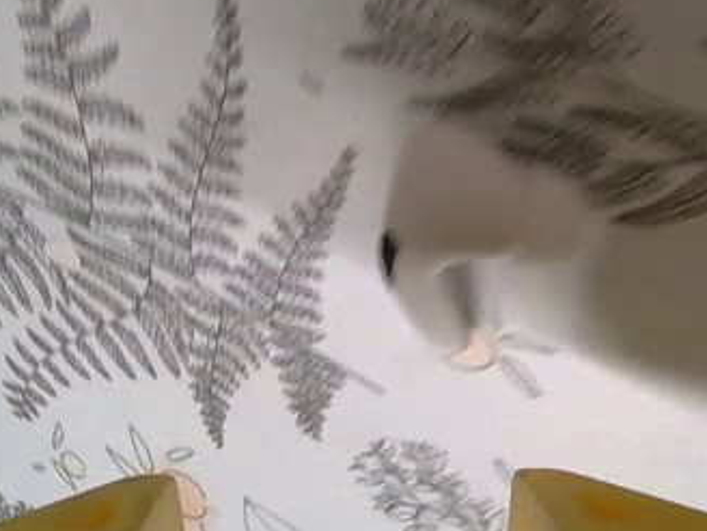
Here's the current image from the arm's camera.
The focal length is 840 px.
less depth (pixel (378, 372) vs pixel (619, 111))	pixel (619, 111)
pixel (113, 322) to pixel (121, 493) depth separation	5.5 centimetres
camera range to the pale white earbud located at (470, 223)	10.7 centimetres
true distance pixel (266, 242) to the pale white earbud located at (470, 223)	3.1 centimetres
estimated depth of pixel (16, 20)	12.0 centimetres
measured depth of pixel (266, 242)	12.1 centimetres
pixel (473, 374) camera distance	11.8 centimetres
